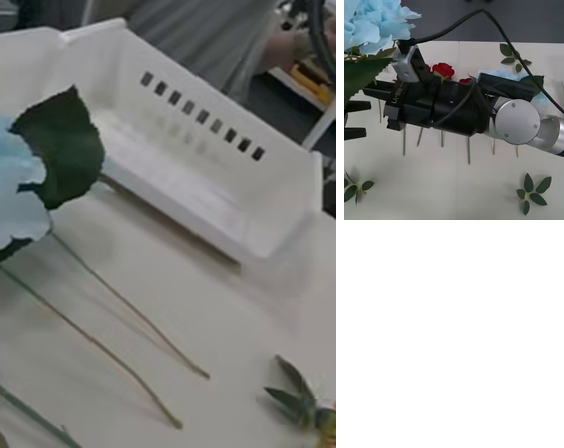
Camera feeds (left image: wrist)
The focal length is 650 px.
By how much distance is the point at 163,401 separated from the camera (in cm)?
52.3

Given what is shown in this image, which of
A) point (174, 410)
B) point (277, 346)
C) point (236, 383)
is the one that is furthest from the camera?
point (277, 346)

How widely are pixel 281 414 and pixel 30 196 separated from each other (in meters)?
0.32

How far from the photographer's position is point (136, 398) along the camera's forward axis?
1.670ft

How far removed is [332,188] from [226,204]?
3.34 metres

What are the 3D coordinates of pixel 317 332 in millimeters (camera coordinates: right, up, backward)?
(183, -133, -779)

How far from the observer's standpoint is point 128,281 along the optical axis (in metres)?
0.64

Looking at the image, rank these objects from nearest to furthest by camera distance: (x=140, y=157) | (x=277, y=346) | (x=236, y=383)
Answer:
1. (x=236, y=383)
2. (x=277, y=346)
3. (x=140, y=157)

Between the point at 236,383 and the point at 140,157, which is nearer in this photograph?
the point at 236,383

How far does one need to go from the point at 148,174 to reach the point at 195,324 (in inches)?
11.18

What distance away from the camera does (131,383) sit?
1.707 feet

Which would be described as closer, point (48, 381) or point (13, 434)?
point (13, 434)

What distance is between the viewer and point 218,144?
99.6cm

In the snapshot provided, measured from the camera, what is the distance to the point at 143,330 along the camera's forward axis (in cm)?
58.8

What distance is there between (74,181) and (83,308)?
0.11m

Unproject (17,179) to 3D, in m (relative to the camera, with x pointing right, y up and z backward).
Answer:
(-0.110, 0.031, -0.474)

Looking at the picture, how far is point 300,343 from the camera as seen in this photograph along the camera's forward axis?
73.2 centimetres

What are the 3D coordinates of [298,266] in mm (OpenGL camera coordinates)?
(186, -62, -915)

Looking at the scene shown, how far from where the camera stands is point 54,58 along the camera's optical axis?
29.95 inches

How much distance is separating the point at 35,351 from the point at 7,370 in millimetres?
33

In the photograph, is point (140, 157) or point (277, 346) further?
point (140, 157)

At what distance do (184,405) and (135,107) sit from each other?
57.7cm

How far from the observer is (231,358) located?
2.072ft
